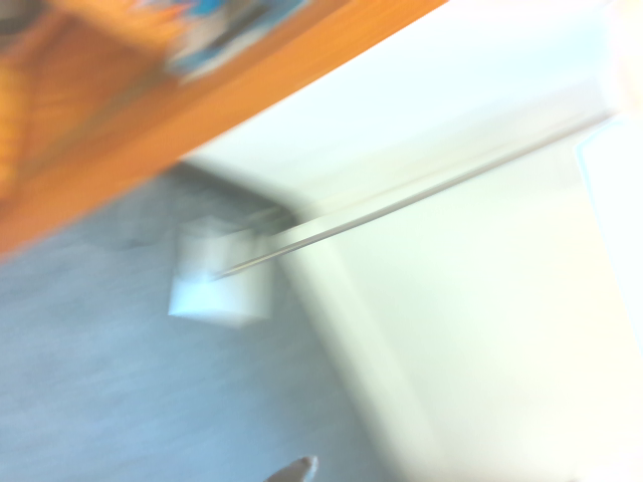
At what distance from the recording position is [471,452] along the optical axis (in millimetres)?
1653

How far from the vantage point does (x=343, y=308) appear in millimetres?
1739

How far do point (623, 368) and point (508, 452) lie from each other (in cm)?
39.6

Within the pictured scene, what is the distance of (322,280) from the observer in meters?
1.747

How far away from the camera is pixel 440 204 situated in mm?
1473

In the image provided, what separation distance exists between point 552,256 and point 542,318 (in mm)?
159

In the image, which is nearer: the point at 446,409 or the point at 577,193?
the point at 577,193

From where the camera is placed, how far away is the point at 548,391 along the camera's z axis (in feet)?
4.856

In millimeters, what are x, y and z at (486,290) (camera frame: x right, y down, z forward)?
(396, 136, 1484)

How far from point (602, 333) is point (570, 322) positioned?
6.9 cm

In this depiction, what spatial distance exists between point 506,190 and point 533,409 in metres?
0.559

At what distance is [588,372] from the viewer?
4.633 ft

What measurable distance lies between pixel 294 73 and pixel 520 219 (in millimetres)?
1118

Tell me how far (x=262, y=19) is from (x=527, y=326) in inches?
49.54

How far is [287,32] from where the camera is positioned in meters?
0.350

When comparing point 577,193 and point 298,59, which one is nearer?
point 298,59

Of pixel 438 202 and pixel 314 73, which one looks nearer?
pixel 314 73

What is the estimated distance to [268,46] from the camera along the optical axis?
359mm

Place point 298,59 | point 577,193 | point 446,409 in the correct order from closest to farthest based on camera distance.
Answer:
1. point 298,59
2. point 577,193
3. point 446,409

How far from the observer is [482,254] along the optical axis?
4.782 ft

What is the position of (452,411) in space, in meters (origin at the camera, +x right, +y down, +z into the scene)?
(0.346, 0.475, 1.648)

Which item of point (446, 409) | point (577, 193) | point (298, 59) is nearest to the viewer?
point (298, 59)

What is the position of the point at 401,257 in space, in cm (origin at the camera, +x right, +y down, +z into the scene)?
(20.2, 5.9, 158.1)
